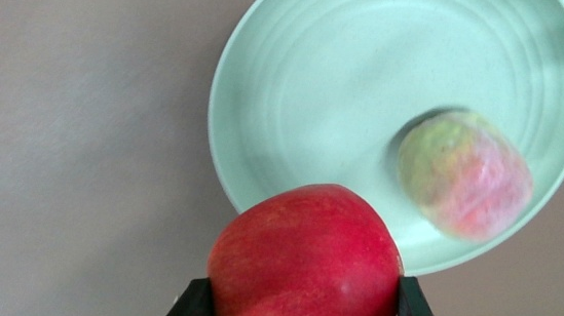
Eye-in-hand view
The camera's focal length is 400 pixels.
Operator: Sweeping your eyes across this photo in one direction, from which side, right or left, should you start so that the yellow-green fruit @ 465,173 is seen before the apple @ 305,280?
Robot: Right.
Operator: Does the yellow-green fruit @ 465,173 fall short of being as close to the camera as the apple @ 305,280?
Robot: Yes.
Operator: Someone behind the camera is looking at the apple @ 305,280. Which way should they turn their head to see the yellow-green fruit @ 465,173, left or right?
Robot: Right.
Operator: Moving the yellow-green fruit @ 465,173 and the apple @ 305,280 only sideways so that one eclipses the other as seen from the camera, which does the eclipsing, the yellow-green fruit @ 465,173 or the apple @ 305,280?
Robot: The apple.
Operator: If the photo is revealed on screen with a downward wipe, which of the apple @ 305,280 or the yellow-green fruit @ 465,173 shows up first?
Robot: The yellow-green fruit.
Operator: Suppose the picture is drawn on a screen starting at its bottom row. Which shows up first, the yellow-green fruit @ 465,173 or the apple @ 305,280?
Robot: The apple.
